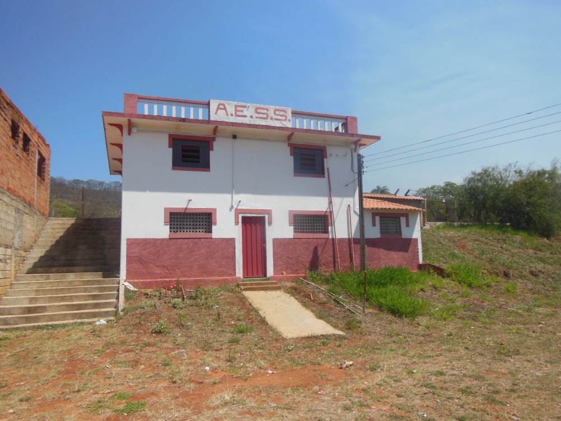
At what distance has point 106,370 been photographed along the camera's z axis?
5.73m

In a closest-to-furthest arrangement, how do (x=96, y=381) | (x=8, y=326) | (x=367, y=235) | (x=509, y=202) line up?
(x=96, y=381)
(x=8, y=326)
(x=367, y=235)
(x=509, y=202)

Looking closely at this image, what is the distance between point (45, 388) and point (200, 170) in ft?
26.3

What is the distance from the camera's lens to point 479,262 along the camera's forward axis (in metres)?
16.9

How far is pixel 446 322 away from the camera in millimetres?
9221

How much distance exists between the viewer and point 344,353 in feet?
22.5

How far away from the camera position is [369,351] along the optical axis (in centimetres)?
695

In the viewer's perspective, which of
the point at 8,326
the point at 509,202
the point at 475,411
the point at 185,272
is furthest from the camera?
the point at 509,202

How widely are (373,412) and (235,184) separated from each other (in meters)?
9.15

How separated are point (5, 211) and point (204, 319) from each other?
553 centimetres

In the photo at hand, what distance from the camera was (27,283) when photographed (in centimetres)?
937

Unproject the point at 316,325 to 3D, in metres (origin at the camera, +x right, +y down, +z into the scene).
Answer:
(0.82, 2.64, 8.70)

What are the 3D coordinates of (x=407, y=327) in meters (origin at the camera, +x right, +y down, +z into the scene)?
(2.91, 2.68, 8.67)

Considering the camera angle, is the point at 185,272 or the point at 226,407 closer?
the point at 226,407

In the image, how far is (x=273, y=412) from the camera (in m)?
4.33

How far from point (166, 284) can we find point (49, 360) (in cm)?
505

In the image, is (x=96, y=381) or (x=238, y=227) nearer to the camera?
(x=96, y=381)

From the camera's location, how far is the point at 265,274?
12.6 metres

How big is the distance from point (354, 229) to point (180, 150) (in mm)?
6675

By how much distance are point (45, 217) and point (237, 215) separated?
706 cm

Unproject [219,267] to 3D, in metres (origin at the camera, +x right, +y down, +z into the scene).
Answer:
(-1.92, 1.79, 11.95)

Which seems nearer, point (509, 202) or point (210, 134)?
point (210, 134)

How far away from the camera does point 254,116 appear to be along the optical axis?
42.5 feet
